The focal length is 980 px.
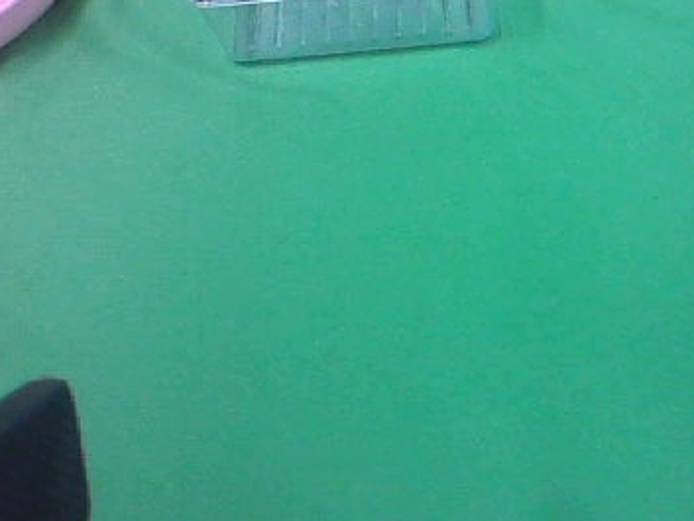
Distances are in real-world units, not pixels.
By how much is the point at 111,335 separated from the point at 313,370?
0.078 meters

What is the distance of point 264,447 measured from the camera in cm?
34.5

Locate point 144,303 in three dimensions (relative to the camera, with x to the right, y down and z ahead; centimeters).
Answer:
(-7.5, 1.6, 38.1)

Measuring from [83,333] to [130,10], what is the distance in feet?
0.535

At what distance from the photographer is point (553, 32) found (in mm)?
416

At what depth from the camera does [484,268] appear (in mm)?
364

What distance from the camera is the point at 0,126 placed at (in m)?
0.435

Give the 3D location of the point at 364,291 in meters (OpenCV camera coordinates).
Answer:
(0.007, 0.012, 0.368)

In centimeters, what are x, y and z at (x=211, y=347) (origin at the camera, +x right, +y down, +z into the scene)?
(-4.9, 3.1, 36.7)

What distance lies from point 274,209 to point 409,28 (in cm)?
9.8

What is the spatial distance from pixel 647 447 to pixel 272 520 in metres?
0.125

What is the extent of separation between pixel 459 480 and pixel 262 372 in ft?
0.263

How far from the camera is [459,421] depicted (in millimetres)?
338

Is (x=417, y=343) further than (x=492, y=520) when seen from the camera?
Yes

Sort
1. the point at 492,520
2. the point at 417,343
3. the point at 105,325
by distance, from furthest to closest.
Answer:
the point at 105,325 → the point at 417,343 → the point at 492,520

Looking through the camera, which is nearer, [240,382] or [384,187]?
[240,382]

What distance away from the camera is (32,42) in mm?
458

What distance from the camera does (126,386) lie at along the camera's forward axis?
0.366m

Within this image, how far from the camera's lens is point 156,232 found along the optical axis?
1.298ft

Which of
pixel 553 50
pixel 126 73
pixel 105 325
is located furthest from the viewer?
pixel 126 73

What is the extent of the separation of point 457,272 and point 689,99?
4.82 inches

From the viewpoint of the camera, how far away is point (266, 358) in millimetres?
362

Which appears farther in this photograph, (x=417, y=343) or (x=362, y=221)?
(x=362, y=221)
